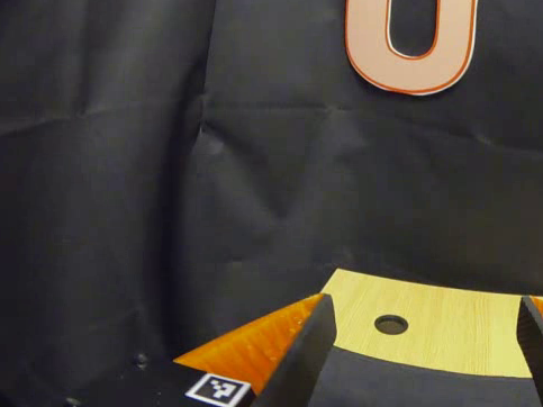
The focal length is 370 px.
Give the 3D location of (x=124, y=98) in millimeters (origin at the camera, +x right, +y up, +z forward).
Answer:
(-281, 187, 586)

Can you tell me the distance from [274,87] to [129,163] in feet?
1.086

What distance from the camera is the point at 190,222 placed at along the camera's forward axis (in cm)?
81.1

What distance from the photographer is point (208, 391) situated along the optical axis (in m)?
0.089

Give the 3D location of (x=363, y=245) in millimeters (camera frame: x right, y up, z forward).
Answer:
(201, -108, 784)

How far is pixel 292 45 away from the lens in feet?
2.102

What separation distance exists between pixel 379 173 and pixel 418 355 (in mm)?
396

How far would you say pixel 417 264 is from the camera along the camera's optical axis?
0.715 metres

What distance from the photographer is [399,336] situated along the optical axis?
540 mm

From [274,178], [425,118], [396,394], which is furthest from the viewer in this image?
[274,178]

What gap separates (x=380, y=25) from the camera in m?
0.548

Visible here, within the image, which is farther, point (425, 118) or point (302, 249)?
point (302, 249)

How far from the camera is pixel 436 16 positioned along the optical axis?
478mm

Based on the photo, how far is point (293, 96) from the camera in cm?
68.5

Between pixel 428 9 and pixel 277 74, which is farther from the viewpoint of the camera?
pixel 277 74

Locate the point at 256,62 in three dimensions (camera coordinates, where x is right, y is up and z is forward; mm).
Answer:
(-48, 310, 679)

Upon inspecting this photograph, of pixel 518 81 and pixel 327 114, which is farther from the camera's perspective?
pixel 327 114

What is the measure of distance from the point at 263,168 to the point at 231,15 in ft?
1.209

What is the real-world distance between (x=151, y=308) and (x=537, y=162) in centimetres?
82.4

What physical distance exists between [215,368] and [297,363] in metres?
0.029

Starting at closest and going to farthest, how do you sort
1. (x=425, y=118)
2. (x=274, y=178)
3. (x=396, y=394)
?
(x=396, y=394) → (x=425, y=118) → (x=274, y=178)

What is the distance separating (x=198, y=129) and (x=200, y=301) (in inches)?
17.96

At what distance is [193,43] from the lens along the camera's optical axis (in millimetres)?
661
